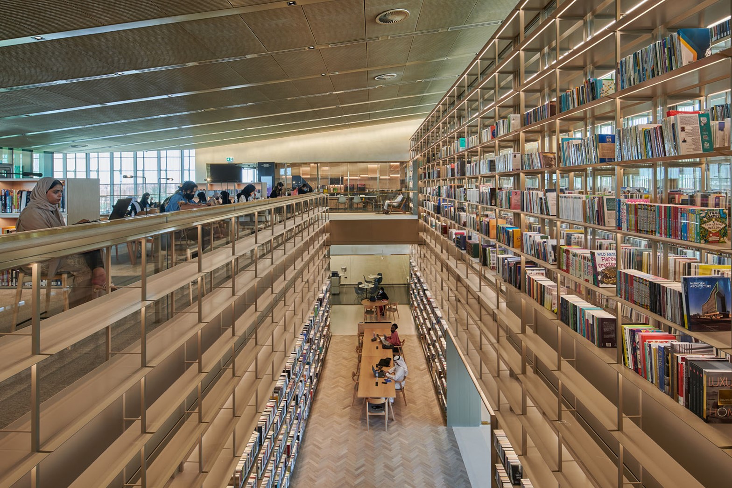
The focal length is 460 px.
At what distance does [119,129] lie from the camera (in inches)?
416

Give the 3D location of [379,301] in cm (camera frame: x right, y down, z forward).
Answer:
(42, 176, 1404)

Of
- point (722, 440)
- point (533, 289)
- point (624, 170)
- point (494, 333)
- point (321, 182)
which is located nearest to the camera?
point (722, 440)

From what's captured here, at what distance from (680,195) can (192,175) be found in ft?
63.3

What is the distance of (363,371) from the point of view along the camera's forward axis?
30.6 ft

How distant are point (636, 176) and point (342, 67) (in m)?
5.27

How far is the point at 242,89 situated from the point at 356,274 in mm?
10751

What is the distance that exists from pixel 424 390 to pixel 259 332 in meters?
6.15

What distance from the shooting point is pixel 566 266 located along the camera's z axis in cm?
366

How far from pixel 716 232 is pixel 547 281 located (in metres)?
2.10

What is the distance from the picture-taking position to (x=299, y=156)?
17875mm

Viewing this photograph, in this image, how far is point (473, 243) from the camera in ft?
21.1

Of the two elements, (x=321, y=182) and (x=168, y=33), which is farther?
(x=321, y=182)

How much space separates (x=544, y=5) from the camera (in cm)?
462

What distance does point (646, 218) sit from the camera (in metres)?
2.59

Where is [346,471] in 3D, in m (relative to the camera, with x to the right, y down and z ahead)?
(-0.31, 3.55, 7.12)

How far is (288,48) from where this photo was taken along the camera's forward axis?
591 centimetres

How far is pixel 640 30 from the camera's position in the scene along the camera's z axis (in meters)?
2.90

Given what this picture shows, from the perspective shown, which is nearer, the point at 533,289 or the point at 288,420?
the point at 533,289

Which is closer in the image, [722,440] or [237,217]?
[722,440]

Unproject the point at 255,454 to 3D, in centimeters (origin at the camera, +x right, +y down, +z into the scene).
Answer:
(-116, 220, 478)

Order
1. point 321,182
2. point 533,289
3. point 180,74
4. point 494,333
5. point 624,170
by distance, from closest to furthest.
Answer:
point 624,170, point 533,289, point 494,333, point 180,74, point 321,182

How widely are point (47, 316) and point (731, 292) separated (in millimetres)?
2894
